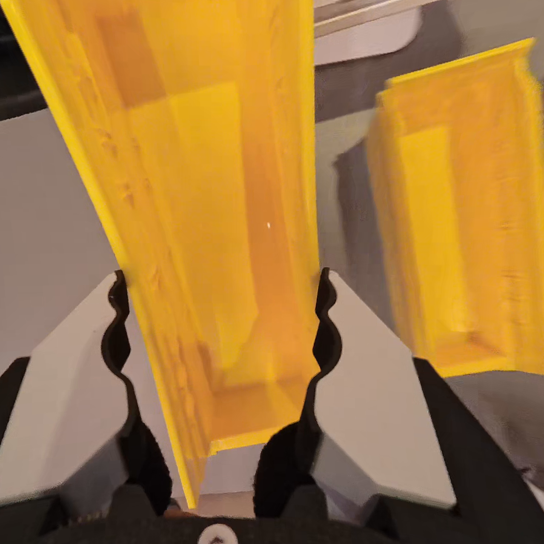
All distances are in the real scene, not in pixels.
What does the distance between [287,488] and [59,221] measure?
488 mm

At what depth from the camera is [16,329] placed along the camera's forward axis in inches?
17.63

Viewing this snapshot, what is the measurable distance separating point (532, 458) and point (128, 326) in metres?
0.57

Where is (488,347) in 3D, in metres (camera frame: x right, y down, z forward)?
(0.237, 0.091, 0.420)

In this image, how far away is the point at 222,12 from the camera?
0.651ft

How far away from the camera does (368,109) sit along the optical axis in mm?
442

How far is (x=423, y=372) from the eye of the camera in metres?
0.09

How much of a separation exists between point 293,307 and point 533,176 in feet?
0.78

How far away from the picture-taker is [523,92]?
1.089 ft

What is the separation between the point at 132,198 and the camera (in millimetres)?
176

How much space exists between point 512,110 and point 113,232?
0.36 metres

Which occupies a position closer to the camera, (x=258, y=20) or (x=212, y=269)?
(x=258, y=20)

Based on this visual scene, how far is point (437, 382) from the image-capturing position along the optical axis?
87 millimetres

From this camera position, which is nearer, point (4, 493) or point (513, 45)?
point (4, 493)

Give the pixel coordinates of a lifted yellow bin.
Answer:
(195, 165)

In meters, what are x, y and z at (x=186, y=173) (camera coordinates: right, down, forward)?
(-0.061, -0.065, 0.237)

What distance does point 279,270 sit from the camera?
0.25 metres
